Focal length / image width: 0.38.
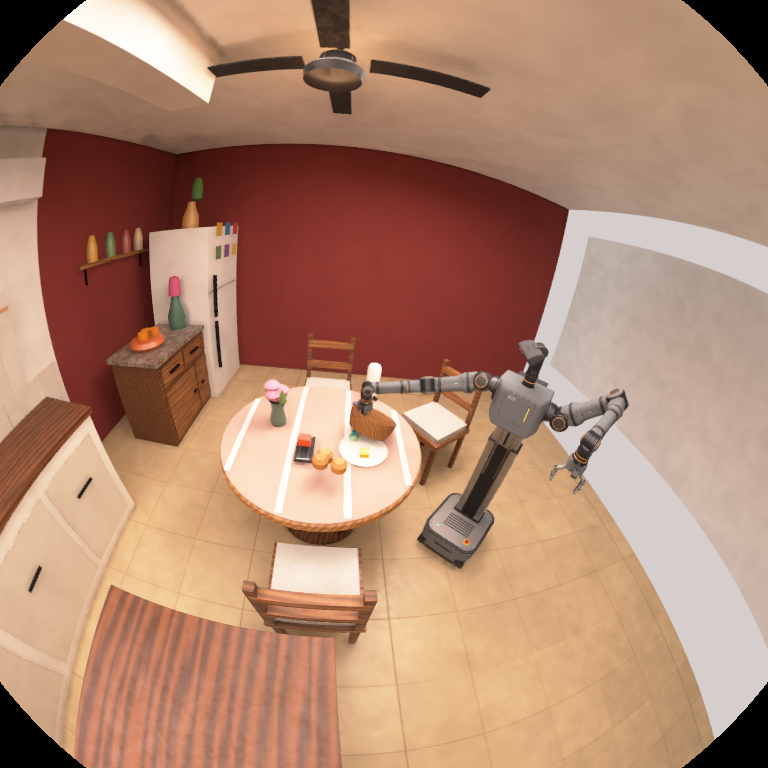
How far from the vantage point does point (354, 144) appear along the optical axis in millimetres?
2480

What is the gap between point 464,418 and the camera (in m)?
3.498

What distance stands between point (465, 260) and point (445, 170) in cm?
118.2

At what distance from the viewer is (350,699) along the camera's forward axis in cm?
89.6

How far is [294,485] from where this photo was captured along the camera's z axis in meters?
1.344

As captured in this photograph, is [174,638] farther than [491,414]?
No

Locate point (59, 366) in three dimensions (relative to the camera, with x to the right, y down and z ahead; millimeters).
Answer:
(-2740, -148, 1367)

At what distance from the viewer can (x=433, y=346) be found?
3.953 meters

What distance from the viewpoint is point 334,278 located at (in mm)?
3374

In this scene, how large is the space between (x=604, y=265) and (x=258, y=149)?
19.484 ft

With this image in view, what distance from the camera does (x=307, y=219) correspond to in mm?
2975

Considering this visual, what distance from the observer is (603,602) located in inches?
54.71

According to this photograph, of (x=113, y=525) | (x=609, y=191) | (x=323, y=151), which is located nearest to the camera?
(x=113, y=525)

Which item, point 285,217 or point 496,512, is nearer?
point 496,512

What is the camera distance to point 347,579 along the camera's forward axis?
45.57 inches

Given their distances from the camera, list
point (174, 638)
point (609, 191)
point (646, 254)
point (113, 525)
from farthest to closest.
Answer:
point (646, 254), point (609, 191), point (113, 525), point (174, 638)

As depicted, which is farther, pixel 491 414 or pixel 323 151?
pixel 323 151

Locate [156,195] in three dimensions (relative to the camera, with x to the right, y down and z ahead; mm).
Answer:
(-2688, -2227, 2202)

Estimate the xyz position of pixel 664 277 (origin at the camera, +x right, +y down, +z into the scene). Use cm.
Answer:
(434.5, -165.0, 283.1)

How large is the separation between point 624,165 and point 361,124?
216.8cm

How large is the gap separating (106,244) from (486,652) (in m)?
4.472

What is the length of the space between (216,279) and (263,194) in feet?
4.020

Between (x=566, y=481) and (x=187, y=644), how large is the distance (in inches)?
133.70
